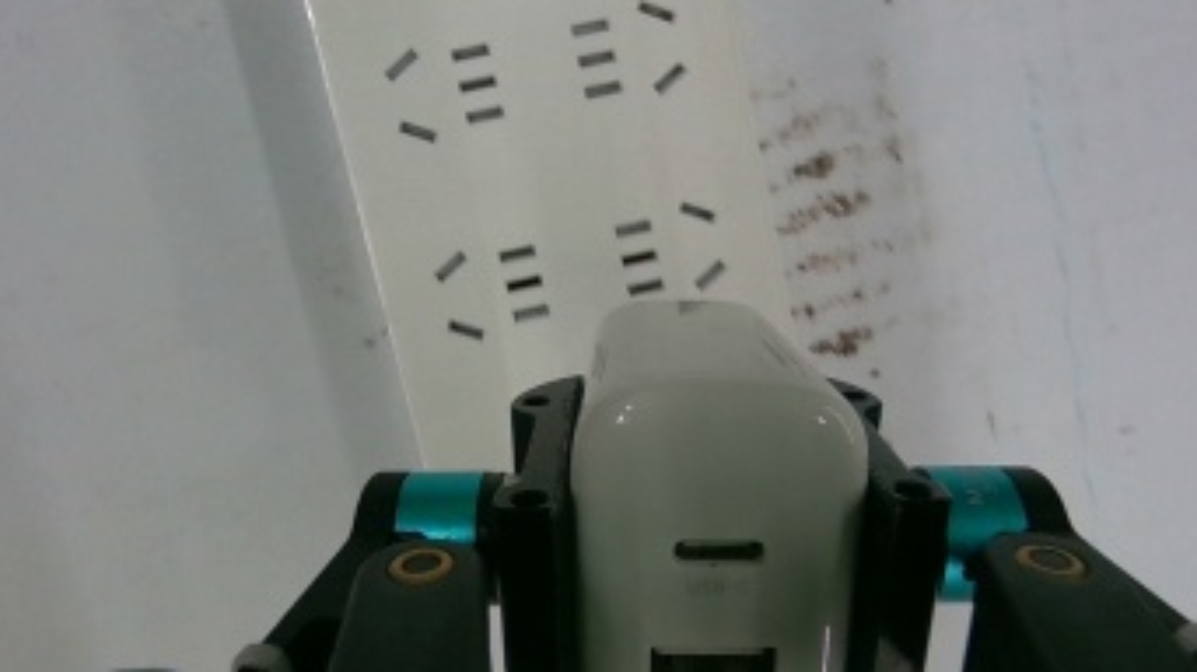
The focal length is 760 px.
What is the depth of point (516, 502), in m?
0.080
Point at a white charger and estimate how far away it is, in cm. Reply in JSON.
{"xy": [719, 439], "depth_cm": 7.8}
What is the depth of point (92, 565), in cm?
19.2
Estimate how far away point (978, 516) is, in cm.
8.5
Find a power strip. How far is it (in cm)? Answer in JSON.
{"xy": [544, 110], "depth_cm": 15.8}
